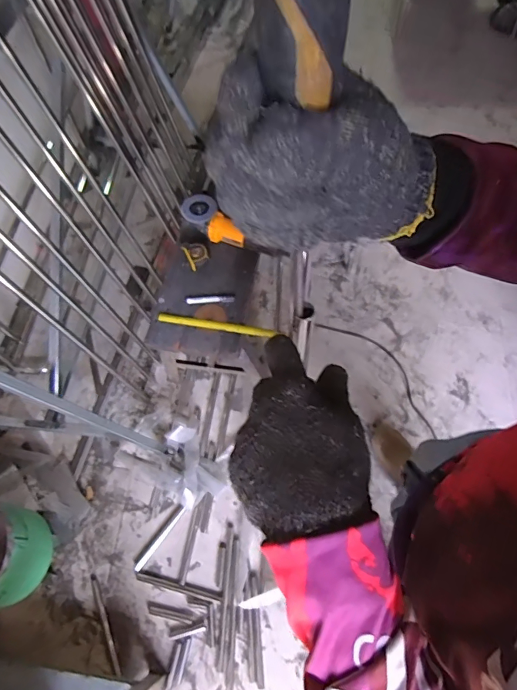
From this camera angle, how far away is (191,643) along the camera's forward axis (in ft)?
3.638

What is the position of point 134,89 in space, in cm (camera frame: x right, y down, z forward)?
(-37.2, -76.8, 128.7)

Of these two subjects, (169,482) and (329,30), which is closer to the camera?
(329,30)

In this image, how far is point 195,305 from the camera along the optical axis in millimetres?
1115

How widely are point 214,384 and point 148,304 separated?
37.4 centimetres

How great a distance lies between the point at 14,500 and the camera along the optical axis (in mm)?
1275

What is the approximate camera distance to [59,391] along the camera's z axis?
1151mm

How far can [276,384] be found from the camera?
30.1cm

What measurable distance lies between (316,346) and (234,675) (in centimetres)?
94.1

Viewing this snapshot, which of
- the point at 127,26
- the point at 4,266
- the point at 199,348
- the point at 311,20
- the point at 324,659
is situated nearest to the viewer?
the point at 311,20

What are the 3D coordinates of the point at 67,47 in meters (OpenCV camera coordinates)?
(-0.435, -0.678, 0.976)

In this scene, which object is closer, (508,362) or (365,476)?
(365,476)

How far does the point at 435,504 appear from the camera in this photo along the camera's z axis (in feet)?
1.282

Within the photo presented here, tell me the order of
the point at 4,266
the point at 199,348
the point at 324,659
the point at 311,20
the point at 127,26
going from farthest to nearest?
the point at 127,26, the point at 199,348, the point at 4,266, the point at 324,659, the point at 311,20

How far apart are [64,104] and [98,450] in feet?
4.181

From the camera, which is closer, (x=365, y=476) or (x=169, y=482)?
(x=365, y=476)

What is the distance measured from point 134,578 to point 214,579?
0.220 m

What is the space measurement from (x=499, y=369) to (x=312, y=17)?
1.467 meters

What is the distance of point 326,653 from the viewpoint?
23.5 centimetres

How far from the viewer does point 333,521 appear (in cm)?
23.9

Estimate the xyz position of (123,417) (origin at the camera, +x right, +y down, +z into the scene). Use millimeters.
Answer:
(-438, 234, 1382)

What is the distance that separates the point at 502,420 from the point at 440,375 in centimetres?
21.9

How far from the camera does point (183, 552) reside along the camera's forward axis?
1210mm
